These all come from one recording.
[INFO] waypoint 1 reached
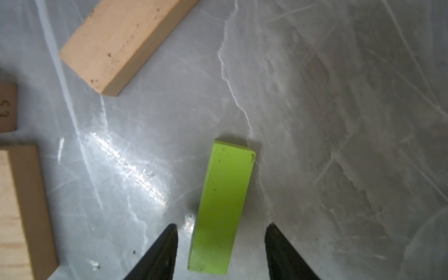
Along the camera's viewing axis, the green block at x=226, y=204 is 9.6 centimetres out.
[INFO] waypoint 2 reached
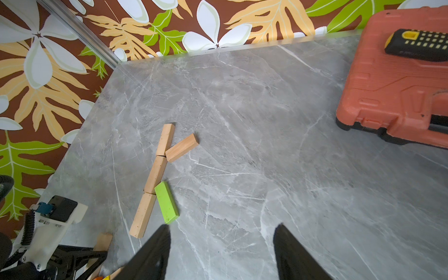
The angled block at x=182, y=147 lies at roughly 35.3 centimetres from the camera.
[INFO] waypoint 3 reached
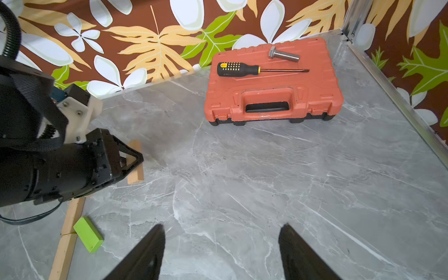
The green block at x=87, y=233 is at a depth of 32.1 centimetres.
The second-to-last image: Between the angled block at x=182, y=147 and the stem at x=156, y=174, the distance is 7.6 centimetres.
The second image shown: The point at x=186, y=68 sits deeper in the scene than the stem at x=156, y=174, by 13.4 centimetres.
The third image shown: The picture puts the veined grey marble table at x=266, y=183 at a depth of 31.3 centimetres.
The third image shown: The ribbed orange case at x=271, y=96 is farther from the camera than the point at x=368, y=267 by 10.7 centimetres.
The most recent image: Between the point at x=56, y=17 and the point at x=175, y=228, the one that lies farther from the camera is the point at x=56, y=17.
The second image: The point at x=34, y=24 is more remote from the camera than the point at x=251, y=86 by 10.3 centimetres.
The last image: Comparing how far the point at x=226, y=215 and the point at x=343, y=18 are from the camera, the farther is the point at x=343, y=18.
